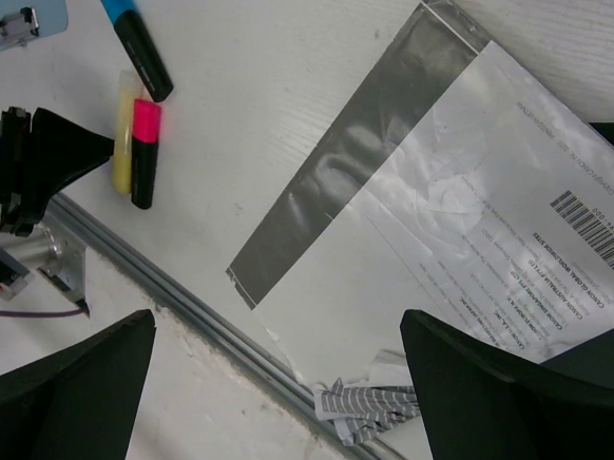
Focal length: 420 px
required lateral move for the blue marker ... left
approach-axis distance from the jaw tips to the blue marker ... 0.295m
